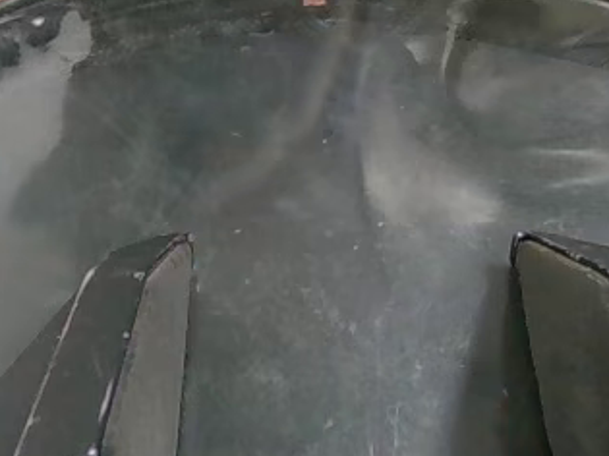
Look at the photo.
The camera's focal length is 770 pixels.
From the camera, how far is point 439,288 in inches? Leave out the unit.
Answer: 4.4
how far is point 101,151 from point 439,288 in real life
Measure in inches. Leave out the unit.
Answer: 2.5
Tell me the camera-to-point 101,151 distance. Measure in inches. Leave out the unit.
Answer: 5.3
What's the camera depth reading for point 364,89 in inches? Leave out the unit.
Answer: 5.3
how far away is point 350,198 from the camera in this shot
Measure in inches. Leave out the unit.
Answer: 4.8
